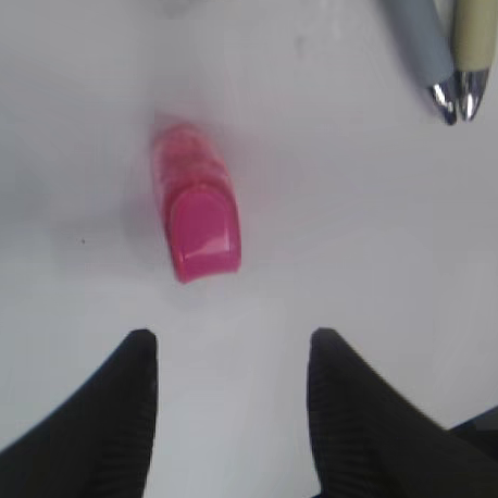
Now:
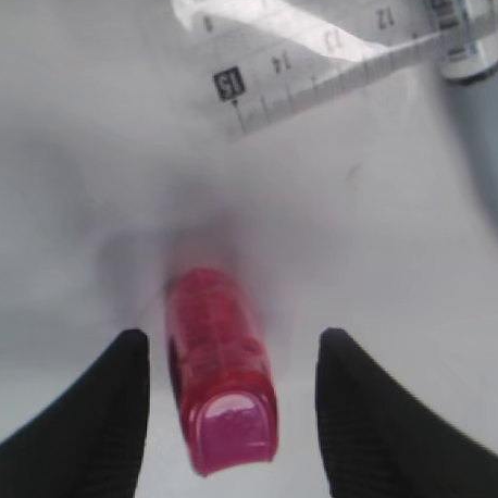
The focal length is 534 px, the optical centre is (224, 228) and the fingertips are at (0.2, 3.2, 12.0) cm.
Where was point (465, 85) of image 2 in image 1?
out of view
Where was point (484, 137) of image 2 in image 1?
[402, 8]
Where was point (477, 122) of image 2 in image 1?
out of view
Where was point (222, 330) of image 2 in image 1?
[193, 156]
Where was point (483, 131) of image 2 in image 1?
[401, 2]
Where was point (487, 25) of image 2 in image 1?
out of view
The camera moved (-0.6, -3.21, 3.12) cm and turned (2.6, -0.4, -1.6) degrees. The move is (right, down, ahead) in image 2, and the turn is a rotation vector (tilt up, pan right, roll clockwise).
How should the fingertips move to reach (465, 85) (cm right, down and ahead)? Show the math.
Match in image 1: out of view, so can't triangulate
Depth ≈ 10.8 cm
Right of the camera = (x − centre x) × depth ÷ focal length = (465 − 224) × 10.8 ÷ 534 = 4.9 cm
Down from the camera = (y − centre y) × depth ÷ focal length = (85 − 228) × 10.8 ÷ 534 = -2.9 cm
Offset = (right, down, depth) − fingertips = (4.9, -2.9, 10.8) − (0.2, 3.2, 12.0) = (4.7, -6.1, -1.2) cm
Between the fingers? no
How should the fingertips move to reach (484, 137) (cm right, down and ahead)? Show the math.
Match in image 1: (402, 8)
Lens distortion: small
Corrected for the turn = (402, 8) rotated by (-2.6, 0.4, 1.6) degrees = (409, 40)
Parallax in y = 40 − 137 = -97 px
Pixels from centre = 40 − 228 = -188 px
Depth = (focal length × move down − pixels from centre × move ahead) ÷ parallax = (534 × (-3.21) − (-188) × 3.12) ÷ (-97) = (-1714.14 − (-586.56)) ÷ (-97) = -1127.58 ÷ (-97) = 11.6 cm
Right of the camera = (x − centre x) × depth ÷ focal length = (484 − 224) × 11.6 ÷ 534 = 5.6 cm
Down from the camera = (y − centre y) × depth ÷ focal length = (137 − 228) × 11.6 ÷ 534 = -2.0 cm
Offset = (right, down, depth) − fingertips = (5.6, -2.0, 11.6) − (0.2, 3.2, 12.0) = (5.4, -5.2, -0.4) cm
Between the fingers? no
